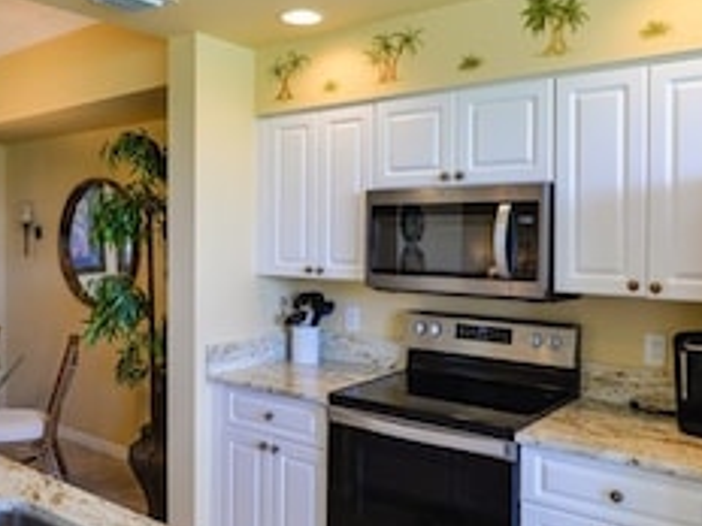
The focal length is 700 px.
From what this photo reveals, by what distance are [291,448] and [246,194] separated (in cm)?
118

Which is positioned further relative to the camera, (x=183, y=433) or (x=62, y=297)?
(x=62, y=297)

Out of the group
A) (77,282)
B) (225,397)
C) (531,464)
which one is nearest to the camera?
(531,464)

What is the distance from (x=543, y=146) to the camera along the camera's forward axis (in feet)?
8.07

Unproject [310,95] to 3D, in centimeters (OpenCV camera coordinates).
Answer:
(-18, -75, 309)

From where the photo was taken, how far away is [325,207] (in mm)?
3043

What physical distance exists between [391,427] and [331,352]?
3.21 ft

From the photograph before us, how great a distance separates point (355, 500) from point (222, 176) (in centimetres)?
149

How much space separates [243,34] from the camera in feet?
9.97

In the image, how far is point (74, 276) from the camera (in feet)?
16.1

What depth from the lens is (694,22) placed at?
7.05 feet

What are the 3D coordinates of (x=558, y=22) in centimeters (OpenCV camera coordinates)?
(71, -84, 241)

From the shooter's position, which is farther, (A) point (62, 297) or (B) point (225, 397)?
(A) point (62, 297)

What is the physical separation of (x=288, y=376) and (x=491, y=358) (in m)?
0.88

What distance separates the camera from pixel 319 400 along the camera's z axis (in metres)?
2.71

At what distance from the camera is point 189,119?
3.05 m

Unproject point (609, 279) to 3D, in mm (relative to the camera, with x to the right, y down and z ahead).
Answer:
(851, 50, 2328)

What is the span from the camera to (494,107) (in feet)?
8.46

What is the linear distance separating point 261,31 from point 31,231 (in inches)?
125

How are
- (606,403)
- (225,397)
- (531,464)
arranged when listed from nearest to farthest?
(531,464) → (606,403) → (225,397)

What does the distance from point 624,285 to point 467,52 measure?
3.39 feet

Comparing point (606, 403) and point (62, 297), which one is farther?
point (62, 297)

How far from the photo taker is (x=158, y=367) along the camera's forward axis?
3.52 meters
